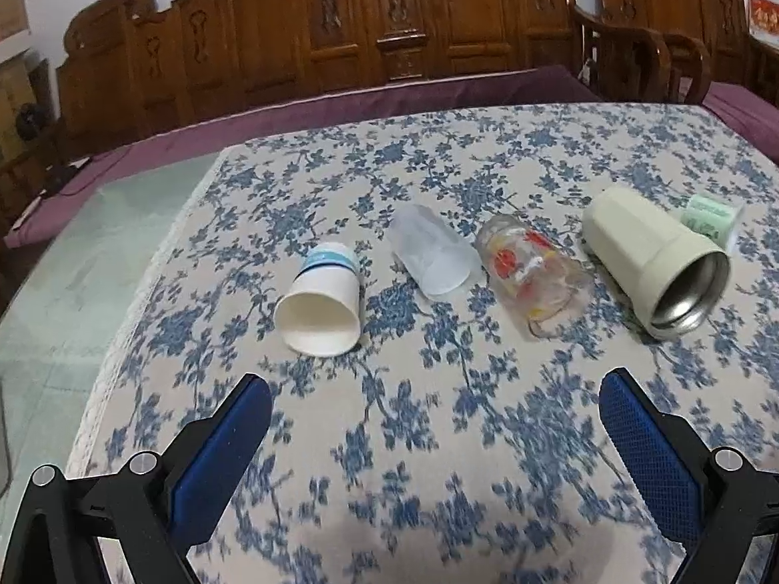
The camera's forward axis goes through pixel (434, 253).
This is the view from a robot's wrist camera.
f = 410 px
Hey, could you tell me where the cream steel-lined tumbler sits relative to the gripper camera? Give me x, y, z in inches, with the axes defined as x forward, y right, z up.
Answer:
(10.9, 6.5, -0.1)
